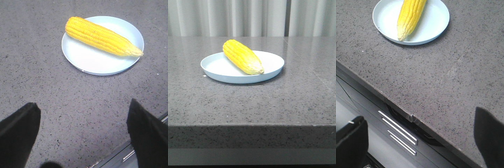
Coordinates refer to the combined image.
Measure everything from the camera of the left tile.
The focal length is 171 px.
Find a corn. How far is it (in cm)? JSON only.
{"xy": [101, 36], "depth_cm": 35.6}
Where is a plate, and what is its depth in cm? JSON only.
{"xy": [90, 61], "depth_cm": 37.2}
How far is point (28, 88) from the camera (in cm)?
34.6
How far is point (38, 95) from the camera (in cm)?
33.5
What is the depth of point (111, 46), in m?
0.352
